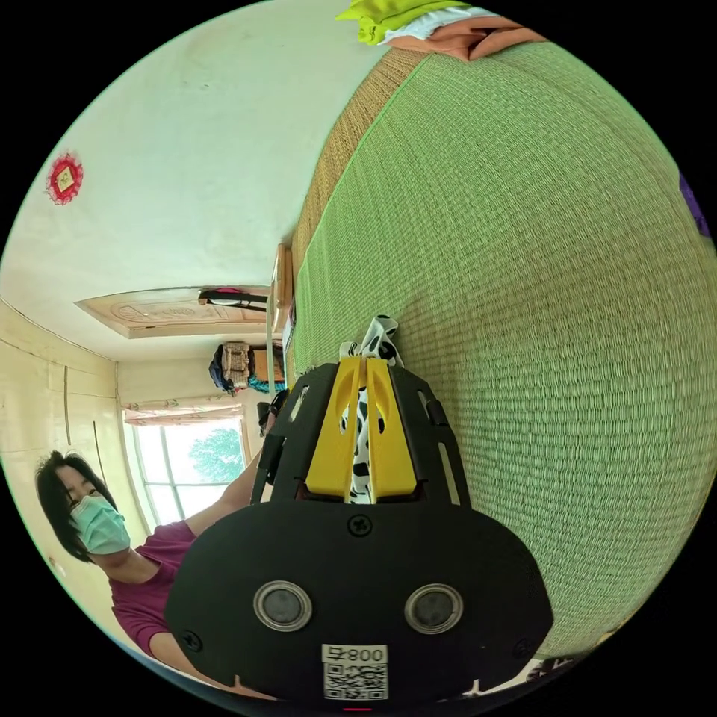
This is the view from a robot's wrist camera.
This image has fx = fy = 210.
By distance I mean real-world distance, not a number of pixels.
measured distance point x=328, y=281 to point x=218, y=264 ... 934 millimetres
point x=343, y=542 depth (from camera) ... 40 millimetres
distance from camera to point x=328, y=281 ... 464 millimetres
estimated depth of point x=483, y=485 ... 141 millimetres
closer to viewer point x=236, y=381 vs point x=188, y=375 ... point x=236, y=381
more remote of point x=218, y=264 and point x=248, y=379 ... point x=248, y=379
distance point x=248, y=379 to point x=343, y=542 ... 2719 millimetres
